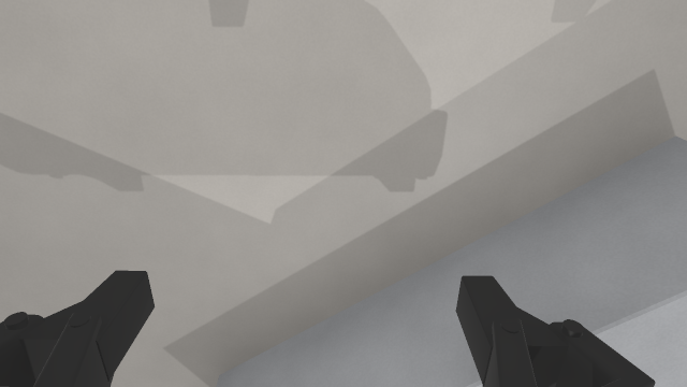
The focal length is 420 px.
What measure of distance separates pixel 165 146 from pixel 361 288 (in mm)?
100

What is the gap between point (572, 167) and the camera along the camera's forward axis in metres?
0.160

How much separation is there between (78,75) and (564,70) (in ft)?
0.546

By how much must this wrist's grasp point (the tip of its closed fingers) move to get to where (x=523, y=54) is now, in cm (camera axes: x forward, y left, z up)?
(1.6, -7.2, 7.7)

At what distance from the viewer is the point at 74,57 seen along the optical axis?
139mm

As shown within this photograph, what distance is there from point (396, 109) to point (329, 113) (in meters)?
0.024

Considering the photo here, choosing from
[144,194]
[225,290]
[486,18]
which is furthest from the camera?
[225,290]

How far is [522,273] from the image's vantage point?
0.147 metres

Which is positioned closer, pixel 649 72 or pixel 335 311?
pixel 649 72

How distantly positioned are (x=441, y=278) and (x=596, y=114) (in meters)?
0.084

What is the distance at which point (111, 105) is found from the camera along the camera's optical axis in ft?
0.481

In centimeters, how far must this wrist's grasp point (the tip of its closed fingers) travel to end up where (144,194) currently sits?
8.1

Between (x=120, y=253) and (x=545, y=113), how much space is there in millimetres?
177

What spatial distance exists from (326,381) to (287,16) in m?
0.133

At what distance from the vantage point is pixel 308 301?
0.617ft

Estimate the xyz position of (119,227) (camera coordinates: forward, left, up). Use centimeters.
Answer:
(16.9, 9.1, -1.4)

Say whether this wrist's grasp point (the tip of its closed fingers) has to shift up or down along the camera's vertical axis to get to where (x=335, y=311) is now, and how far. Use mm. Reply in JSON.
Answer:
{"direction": "down", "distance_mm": 24}

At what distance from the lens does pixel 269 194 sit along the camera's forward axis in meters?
0.163

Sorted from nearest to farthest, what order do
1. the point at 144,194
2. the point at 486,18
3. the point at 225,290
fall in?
the point at 486,18 → the point at 144,194 → the point at 225,290

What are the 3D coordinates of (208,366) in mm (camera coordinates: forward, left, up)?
(205, 66, -85)

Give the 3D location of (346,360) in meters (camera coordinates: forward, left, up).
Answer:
(0.164, -0.001, -0.066)

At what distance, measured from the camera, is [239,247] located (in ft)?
0.572

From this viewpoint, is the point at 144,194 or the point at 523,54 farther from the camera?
the point at 144,194

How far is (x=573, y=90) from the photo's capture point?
0.482 feet

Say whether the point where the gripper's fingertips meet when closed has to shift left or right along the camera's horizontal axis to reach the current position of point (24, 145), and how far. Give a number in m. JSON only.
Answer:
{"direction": "left", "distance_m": 0.106}

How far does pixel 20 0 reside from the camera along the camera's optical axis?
13.1 cm
